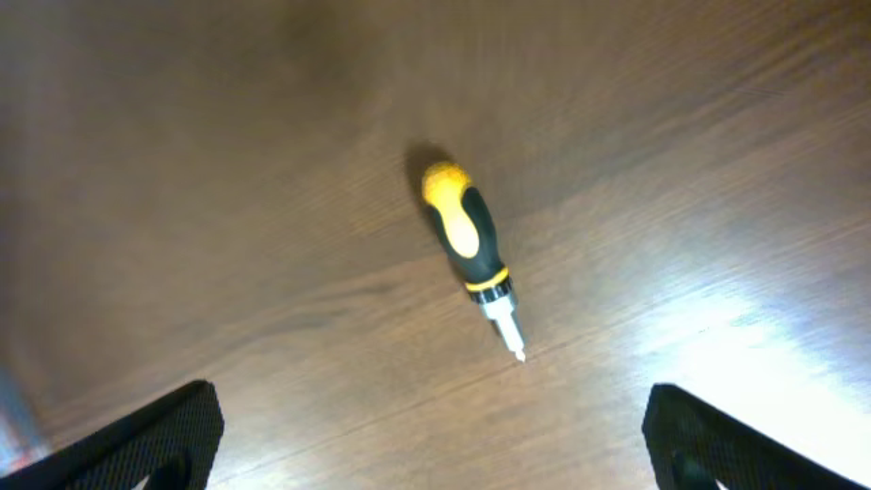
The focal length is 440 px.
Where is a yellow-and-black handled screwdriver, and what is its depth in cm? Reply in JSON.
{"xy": [452, 196], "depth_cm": 22.0}
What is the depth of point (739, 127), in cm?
22.2
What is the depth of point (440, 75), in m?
0.238
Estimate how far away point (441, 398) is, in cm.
27.7
